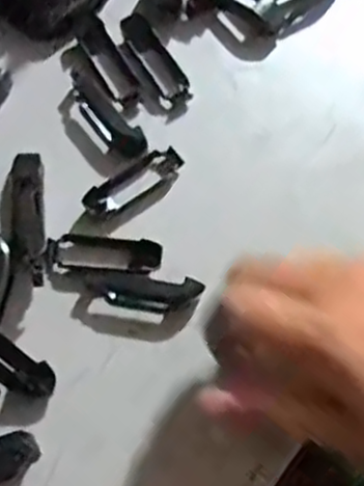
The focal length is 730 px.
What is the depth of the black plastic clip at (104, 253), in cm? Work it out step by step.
Edge pixels: (46, 251), (162, 256)
Actual span ≈ 5.6 cm
Span in the image = √((162 - 46)² + (256 - 251)²) = 116 px
Distance = focal length · actual span / span in the image = 730 · 5.6 / 116 = 35.2 cm
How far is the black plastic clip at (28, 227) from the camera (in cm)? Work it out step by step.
Edge pixels: (29, 153), (35, 286)
Actual span ≈ 6.6 cm
Span in the image = √((35 - 29)² + (286 - 153)²) = 133 px
Distance = focal length · actual span / span in the image = 730 · 6.6 / 133 = 36.2 cm
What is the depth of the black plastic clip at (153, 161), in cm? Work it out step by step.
Edge pixels: (90, 215), (183, 159)
Actual span ≈ 5.5 cm
Span in the image = √((183 - 90)² + (215 - 159)²) = 109 px
Distance = focal length · actual span / span in the image = 730 · 5.5 / 109 = 36.8 cm
